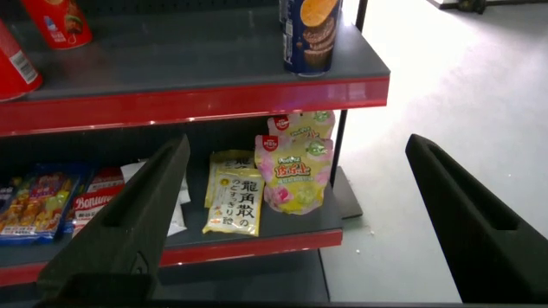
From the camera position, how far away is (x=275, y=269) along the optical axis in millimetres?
1051

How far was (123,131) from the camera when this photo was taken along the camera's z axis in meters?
0.81

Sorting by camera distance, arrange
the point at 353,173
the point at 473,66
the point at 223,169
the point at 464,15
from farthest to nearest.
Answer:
the point at 464,15 > the point at 473,66 > the point at 353,173 > the point at 223,169

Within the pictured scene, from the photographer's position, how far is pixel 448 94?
6.896ft

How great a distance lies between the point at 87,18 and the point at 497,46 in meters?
3.30

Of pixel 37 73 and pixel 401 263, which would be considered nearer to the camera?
pixel 37 73

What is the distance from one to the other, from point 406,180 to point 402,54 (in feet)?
4.79

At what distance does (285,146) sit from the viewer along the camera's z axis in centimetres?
64.0

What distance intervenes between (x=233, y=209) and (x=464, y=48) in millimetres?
2855

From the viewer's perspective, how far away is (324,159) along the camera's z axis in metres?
0.63

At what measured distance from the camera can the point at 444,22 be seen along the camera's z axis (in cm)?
300.6

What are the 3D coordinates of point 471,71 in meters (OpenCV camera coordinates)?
(1.627, -0.683, 2.332)

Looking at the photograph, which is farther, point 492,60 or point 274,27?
point 492,60

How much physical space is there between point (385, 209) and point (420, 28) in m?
2.32

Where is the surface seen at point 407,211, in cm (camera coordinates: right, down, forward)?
(65.8, 28.6, 140.3)

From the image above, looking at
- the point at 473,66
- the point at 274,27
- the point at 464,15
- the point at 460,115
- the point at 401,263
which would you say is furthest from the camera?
the point at 464,15

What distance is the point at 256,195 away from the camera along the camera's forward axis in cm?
74.7

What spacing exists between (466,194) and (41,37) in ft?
2.12

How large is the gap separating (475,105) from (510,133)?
0.31 m

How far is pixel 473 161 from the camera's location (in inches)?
64.78

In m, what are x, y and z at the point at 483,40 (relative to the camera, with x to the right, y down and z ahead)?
(2.014, -1.097, 2.720)

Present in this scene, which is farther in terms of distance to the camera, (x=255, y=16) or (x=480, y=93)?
(x=480, y=93)

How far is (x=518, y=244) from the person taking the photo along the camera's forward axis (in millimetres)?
74
